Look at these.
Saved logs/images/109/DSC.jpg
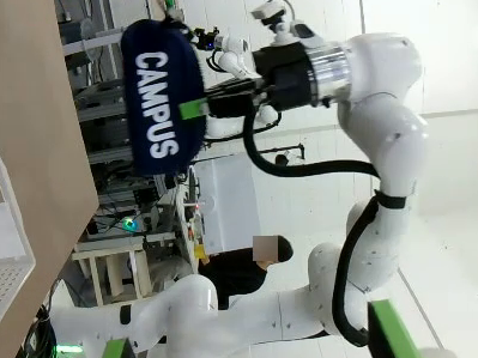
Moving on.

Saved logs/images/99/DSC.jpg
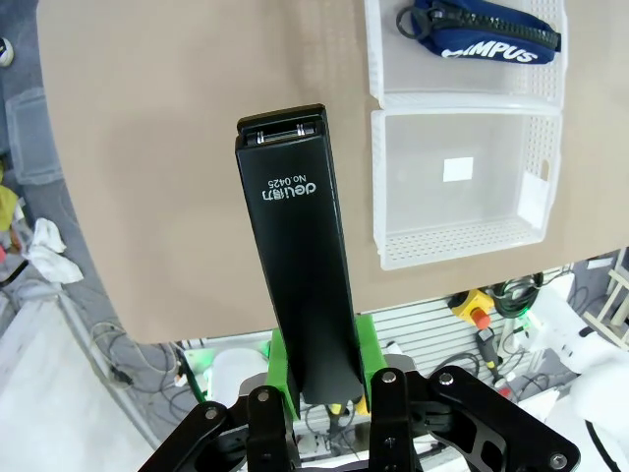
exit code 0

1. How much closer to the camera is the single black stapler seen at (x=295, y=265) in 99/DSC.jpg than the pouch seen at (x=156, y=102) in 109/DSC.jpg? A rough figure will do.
44 centimeters.
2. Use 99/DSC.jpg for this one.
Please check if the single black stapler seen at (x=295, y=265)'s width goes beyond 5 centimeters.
Nope.
